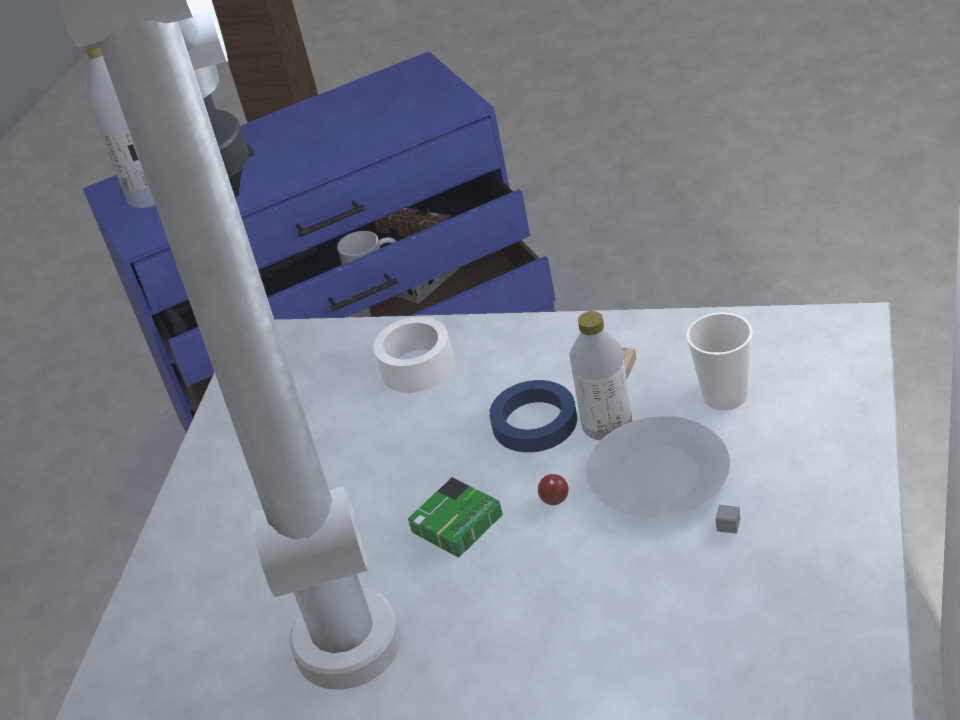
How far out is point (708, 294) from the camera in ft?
10.401

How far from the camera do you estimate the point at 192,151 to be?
126.5 cm

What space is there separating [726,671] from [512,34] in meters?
3.018

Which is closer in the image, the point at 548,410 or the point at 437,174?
the point at 548,410

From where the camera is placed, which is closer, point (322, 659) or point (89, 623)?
point (322, 659)

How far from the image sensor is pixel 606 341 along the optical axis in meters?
1.735

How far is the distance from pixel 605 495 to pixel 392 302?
1.283 meters

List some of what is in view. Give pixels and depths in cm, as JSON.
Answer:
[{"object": "bottle", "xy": [599, 378], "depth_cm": 174.5}, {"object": "plate", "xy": [658, 466], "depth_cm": 175.5}]

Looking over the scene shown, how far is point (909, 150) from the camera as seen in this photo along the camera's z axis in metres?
3.452

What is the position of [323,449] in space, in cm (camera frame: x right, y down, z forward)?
(-20.4, 11.7, 189.1)

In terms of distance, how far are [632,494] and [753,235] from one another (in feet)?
5.565

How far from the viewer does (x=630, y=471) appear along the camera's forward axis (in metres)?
1.757

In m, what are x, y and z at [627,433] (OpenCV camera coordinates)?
(0.182, 0.091, 1.792)

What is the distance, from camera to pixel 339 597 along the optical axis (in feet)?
5.022

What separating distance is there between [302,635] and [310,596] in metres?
0.106

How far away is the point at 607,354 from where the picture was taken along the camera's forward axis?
1.735m

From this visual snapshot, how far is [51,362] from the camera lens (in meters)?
3.402

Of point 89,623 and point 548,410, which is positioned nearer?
point 548,410
